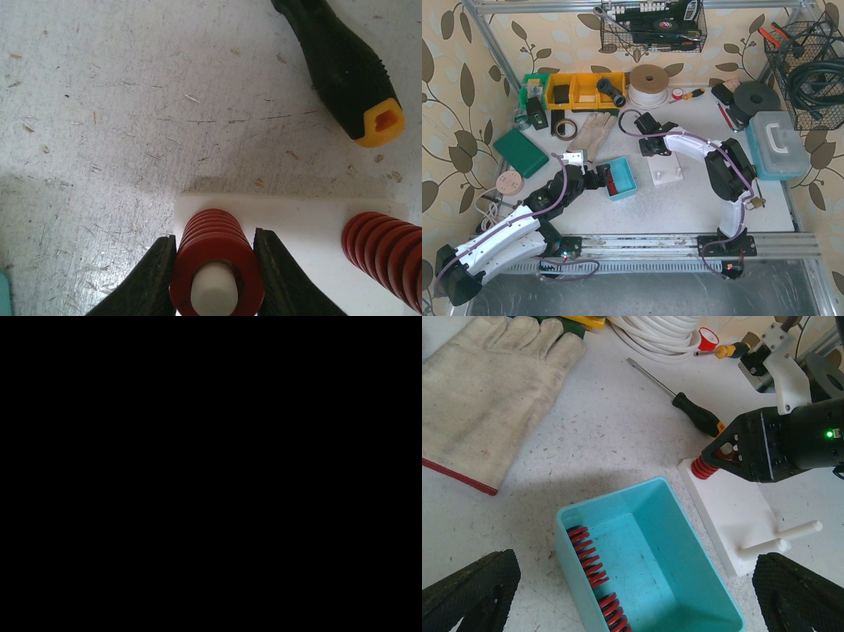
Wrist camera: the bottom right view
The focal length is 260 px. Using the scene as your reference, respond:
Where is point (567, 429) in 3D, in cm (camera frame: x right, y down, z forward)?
(-8.5, -5.9, 31.2)

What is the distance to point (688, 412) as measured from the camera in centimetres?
40.9

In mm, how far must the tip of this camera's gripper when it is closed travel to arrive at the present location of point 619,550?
175

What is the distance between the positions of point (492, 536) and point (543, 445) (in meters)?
0.111

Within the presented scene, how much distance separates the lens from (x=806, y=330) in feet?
2.240

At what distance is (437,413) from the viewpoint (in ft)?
0.799

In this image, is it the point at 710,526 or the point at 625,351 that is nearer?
the point at 710,526

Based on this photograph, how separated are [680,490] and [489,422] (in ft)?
0.766

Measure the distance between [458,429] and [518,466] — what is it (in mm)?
64

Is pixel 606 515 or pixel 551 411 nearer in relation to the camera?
pixel 606 515

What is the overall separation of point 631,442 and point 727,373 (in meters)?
0.335

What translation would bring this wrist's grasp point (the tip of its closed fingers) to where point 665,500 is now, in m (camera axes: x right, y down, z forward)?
(0.026, -0.012, 0.150)

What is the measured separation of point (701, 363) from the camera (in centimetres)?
52.4

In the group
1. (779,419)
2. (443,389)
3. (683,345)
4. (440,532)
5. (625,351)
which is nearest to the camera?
(440,532)

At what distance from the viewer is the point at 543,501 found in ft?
0.844

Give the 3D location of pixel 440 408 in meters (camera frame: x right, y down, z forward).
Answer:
(-0.192, -0.067, 0.247)

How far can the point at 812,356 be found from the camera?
2.114 feet

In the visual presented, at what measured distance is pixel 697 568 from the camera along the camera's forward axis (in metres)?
0.233

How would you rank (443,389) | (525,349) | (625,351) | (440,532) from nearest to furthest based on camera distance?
1. (440,532)
2. (443,389)
3. (525,349)
4. (625,351)

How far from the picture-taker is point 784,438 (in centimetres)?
22.8

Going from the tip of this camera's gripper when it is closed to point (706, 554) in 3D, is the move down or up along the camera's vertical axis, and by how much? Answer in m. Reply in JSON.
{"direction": "down", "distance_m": 0.033}

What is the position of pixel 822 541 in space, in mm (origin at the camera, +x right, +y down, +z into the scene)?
(305, 107, 418)

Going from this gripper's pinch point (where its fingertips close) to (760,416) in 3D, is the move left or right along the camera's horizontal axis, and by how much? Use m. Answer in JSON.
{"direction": "right", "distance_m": 0.110}

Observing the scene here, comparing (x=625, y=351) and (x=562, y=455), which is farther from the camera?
(x=625, y=351)

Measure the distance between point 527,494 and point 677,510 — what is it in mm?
147

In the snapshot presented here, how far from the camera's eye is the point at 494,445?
0.245 m

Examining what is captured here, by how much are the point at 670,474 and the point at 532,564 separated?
20.1 centimetres
